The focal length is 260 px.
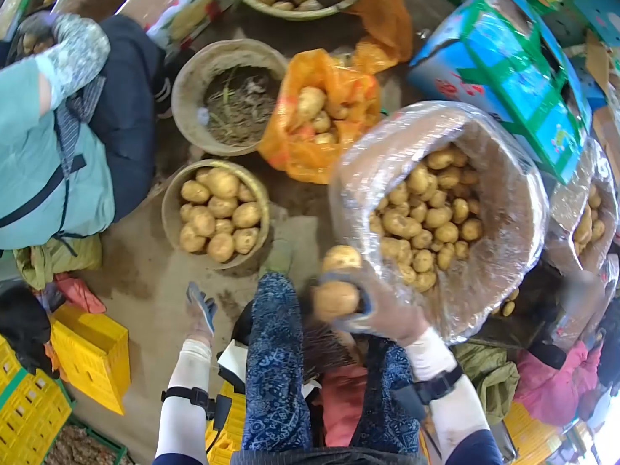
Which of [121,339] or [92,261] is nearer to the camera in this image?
[92,261]

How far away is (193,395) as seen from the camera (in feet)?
1.074

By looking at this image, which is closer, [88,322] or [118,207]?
[118,207]

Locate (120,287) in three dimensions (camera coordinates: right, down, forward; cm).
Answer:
(-81.0, 24.7, 87.8)

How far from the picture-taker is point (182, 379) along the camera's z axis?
13.74 inches

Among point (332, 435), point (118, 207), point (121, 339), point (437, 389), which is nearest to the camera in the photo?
point (437, 389)

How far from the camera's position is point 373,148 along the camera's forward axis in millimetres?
440

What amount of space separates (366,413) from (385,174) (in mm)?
547

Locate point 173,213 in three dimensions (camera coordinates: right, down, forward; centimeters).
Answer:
(-33.3, -4.6, 57.2)

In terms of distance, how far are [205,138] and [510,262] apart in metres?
0.836

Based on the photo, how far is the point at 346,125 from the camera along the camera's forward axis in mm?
574

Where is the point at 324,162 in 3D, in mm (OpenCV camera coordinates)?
(34, -160, 583)

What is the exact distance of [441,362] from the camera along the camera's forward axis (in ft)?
0.952

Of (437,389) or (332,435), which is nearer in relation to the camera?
(437,389)

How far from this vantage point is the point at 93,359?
652mm

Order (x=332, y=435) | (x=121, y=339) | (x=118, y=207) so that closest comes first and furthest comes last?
1. (x=118, y=207)
2. (x=332, y=435)
3. (x=121, y=339)

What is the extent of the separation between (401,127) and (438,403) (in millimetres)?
468

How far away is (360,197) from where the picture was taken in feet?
1.442

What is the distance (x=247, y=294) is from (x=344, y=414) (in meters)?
0.564

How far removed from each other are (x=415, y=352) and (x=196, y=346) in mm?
373

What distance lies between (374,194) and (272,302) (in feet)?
1.514

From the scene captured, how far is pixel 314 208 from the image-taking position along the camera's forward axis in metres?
0.804

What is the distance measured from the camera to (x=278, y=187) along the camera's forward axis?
2.544ft
